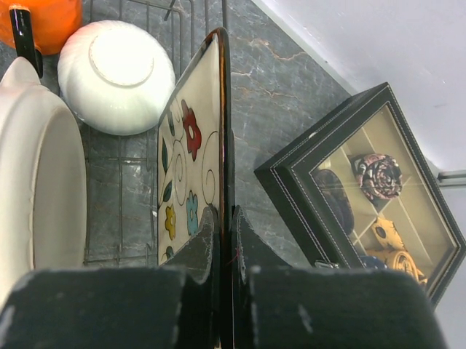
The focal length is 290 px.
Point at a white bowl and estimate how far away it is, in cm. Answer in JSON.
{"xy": [117, 74], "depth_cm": 25.4}
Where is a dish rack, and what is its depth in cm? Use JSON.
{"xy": [120, 163], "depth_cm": 33.1}
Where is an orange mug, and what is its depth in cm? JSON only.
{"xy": [36, 27], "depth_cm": 24.1}
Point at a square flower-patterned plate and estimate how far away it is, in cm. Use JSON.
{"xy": [194, 165], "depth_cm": 18.2}
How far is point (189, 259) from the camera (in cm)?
8.3
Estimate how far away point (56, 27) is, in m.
0.254
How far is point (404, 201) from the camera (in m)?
0.448
